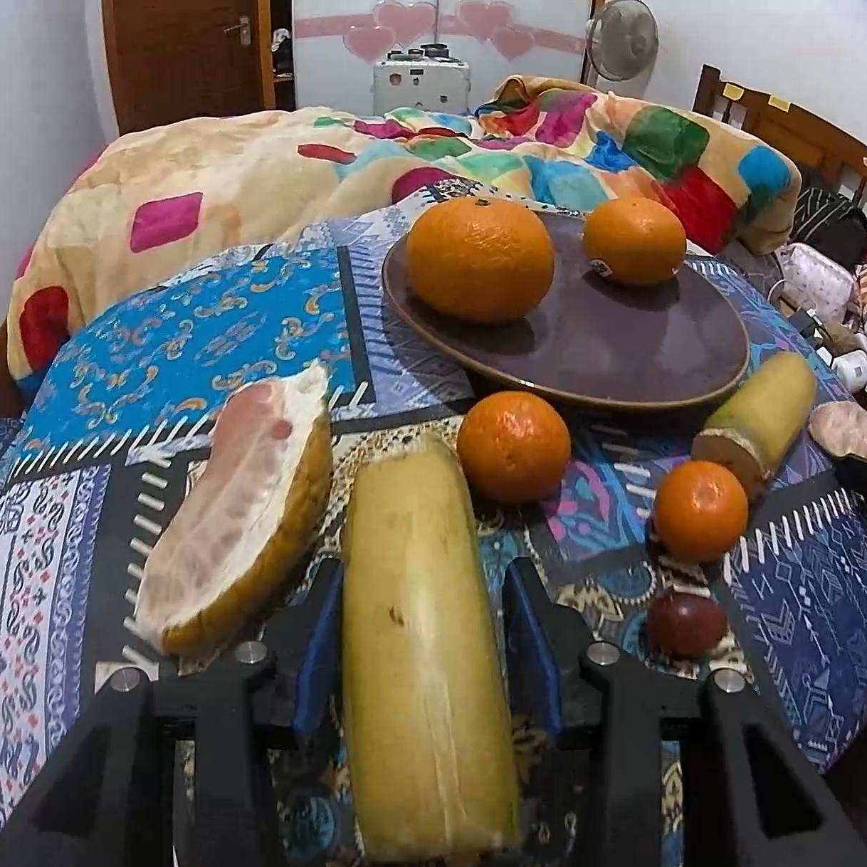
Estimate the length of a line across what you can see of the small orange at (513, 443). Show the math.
Physical span ≈ 3.5 cm
Edges: (498, 393), (531, 500)
Span in the image = √((531 - 498)² + (500 - 393)²) = 112 px
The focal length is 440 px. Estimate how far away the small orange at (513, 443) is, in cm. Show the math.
Distance from the camera = focal length × physical span / span in the image = 440 × 3.5 / 112 = 13.8 cm
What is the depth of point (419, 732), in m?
0.072
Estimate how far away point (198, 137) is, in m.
0.478
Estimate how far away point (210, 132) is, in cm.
50.9
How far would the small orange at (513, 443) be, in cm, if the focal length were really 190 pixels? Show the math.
Distance from the camera = focal length × physical span / span in the image = 190 × 3.5 / 112 = 5.9 cm
